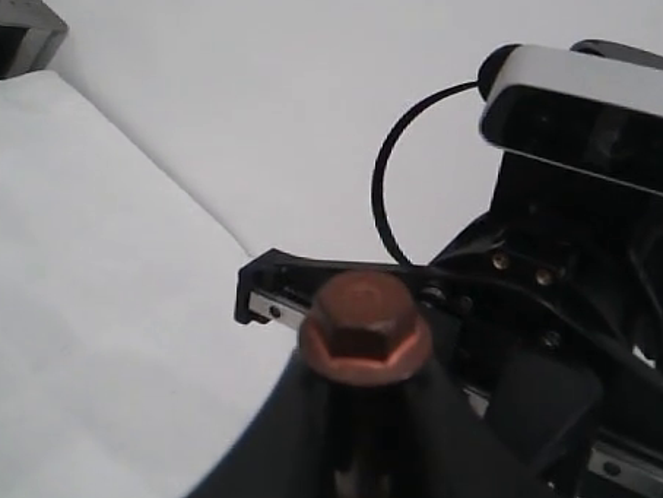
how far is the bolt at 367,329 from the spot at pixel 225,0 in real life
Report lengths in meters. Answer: approx. 0.737 m
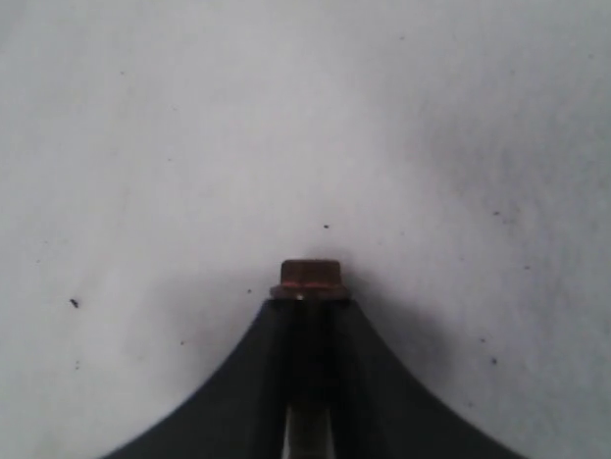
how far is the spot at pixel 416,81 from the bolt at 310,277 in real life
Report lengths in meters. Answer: approx. 0.049 m
